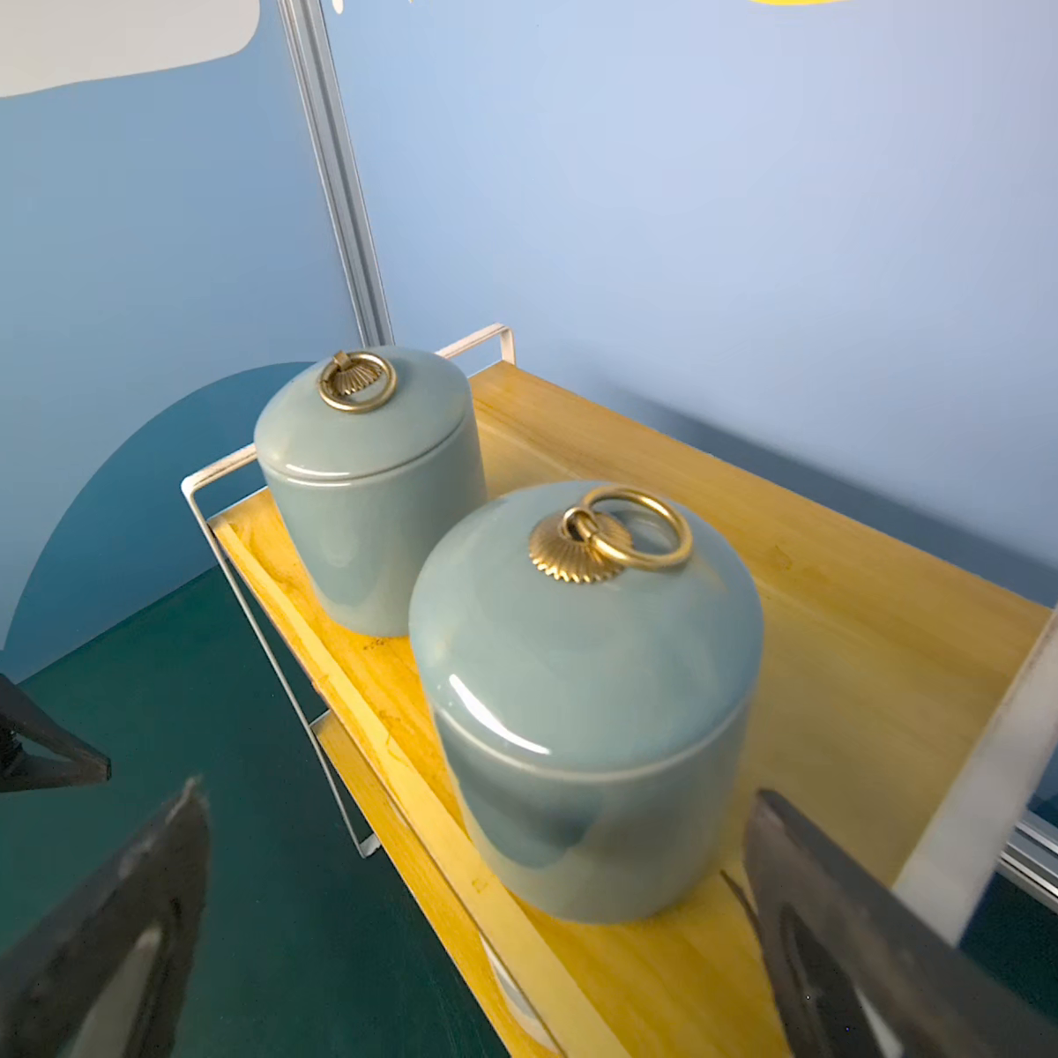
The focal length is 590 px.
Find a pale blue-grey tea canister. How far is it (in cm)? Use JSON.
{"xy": [584, 600], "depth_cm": 11.6}
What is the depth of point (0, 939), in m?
0.49
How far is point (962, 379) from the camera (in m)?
0.33
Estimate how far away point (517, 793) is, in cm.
11.8
